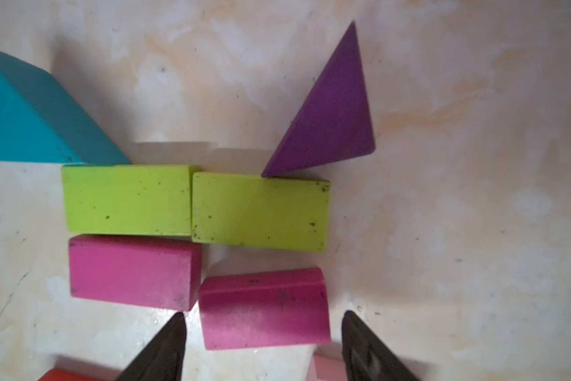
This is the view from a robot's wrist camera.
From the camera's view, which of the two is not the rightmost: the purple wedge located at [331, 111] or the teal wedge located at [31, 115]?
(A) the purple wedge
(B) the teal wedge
B

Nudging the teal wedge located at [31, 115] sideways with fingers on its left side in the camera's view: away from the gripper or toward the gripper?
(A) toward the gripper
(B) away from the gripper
A

